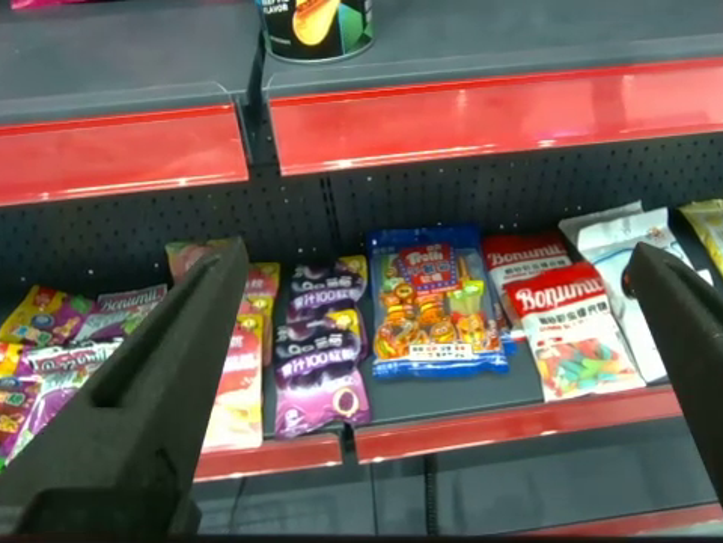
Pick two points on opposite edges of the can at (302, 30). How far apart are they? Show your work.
Actual size ≈ 6.0 cm
Edge pixels: (264, 30), (371, 30)
Size in the image = 371 - 264 = 107 px
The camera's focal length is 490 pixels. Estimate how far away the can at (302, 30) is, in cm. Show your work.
Distance from the camera = focal length · actual size / size in the image = 490 · 6.0 / 107 = 27.5 cm
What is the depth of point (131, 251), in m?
0.70
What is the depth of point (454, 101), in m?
0.26
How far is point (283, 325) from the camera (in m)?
0.65
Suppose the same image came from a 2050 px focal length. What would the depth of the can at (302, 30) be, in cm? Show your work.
Distance from the camera = focal length · actual size / size in the image = 2050 · 6.0 / 107 = 115.0 cm
